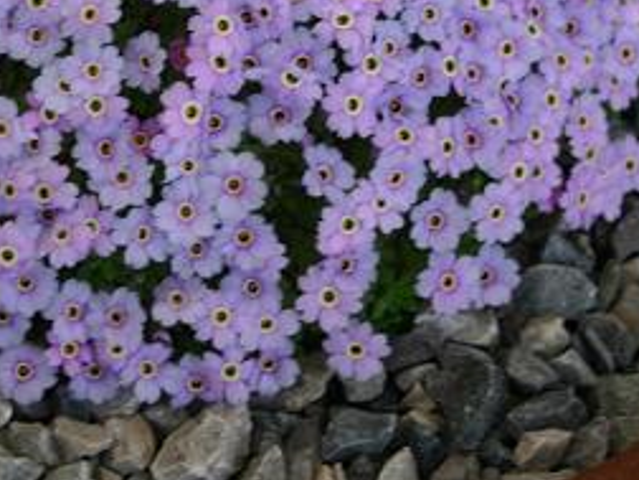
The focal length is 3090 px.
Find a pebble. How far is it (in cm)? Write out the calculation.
Location: (470, 394)
Edges: (465, 346), (472, 448)
Size in pixels = √((472 - 465)² + (448 - 346)²) = 102 px
Real size ≈ 1.6 cm
Depth = focal length · real size / size in pixels = 3090 · 1.6 / 102 = 48.5 cm
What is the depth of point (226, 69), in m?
0.473
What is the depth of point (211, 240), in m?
0.477
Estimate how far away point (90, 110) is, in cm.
47.2
